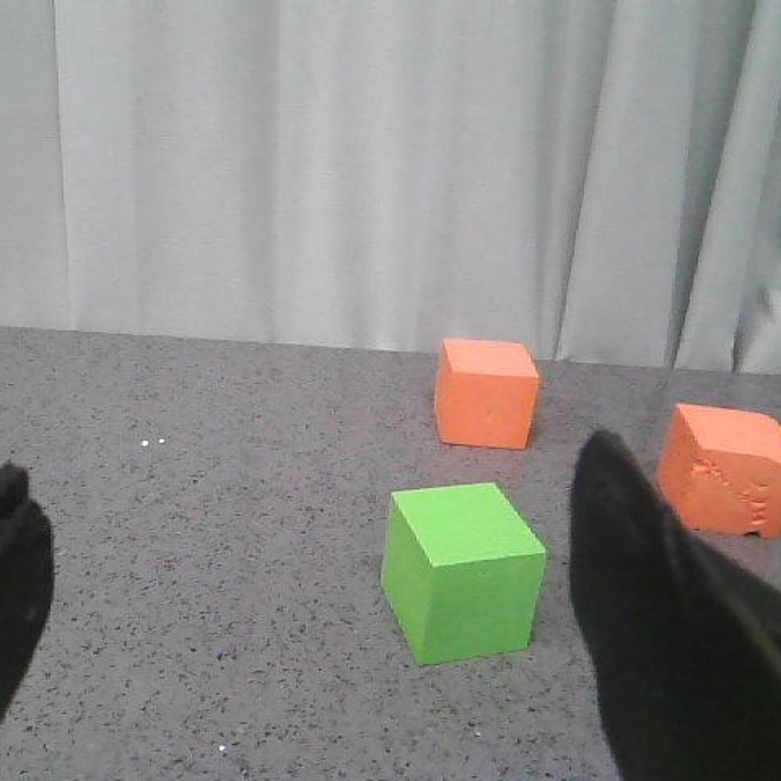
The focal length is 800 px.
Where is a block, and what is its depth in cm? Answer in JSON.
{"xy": [464, 562], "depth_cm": 37.4}
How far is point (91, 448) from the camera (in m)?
0.55
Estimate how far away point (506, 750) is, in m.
0.35
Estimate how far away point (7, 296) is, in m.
0.71
